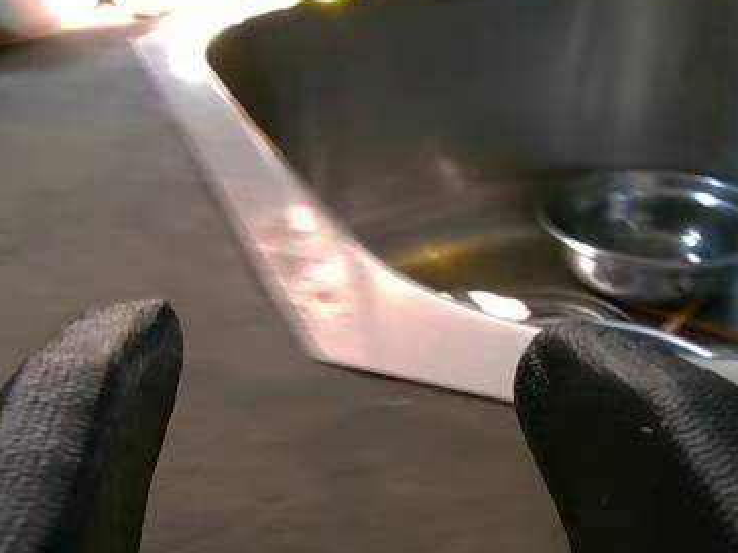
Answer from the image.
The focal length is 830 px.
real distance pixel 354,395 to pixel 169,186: 0.13 metres
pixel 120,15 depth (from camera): 0.50 metres
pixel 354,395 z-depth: 0.17 metres
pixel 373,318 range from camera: 0.19 metres
